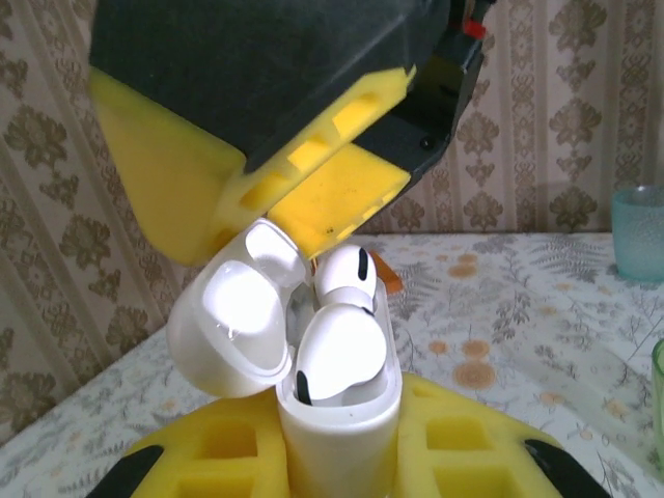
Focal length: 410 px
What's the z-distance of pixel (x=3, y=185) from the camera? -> about 17.5 in
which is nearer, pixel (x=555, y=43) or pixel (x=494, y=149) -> pixel (x=555, y=43)
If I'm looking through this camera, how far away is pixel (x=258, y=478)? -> about 2.2 in
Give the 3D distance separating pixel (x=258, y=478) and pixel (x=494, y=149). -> about 27.6 in
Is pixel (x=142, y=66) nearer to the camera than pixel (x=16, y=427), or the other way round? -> pixel (x=142, y=66)
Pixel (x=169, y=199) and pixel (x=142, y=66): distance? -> about 0.9 in
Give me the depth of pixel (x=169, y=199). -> about 2.9 in
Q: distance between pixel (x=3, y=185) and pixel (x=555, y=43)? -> about 28.7 in
